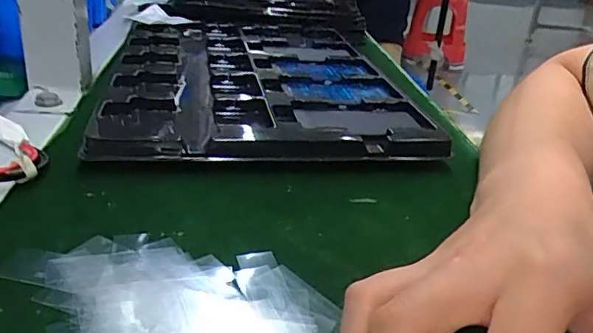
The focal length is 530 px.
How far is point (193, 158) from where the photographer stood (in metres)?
0.31

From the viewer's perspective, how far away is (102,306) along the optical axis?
21.3 cm

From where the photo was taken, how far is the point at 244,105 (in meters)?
0.38

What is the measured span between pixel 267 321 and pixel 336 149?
0.14m

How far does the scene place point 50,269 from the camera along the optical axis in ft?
0.76

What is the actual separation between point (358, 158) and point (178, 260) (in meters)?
0.14

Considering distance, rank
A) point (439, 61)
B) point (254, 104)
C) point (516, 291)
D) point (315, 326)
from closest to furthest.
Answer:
point (516, 291) < point (315, 326) < point (254, 104) < point (439, 61)

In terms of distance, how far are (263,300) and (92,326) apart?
68 mm

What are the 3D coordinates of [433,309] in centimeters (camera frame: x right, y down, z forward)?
(4.4, 4.6, 17.1)

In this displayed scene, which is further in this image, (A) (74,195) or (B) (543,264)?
(A) (74,195)

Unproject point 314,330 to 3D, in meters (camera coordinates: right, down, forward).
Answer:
(0.007, 0.066, 0.213)

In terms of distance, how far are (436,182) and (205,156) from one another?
147 mm

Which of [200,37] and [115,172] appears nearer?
[115,172]

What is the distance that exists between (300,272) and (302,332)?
0.130 ft

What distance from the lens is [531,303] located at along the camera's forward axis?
0.17 metres

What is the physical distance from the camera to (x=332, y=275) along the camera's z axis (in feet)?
0.81

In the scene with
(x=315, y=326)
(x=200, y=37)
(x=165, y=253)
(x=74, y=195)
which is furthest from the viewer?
(x=200, y=37)

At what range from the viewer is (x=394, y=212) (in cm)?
30.2

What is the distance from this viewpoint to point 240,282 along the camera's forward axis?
23.6cm

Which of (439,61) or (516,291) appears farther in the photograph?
(439,61)

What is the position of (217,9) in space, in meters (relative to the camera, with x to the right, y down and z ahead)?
(-0.087, -0.171, 0.582)

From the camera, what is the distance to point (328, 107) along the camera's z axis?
39.2cm

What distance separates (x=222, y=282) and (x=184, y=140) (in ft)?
0.36
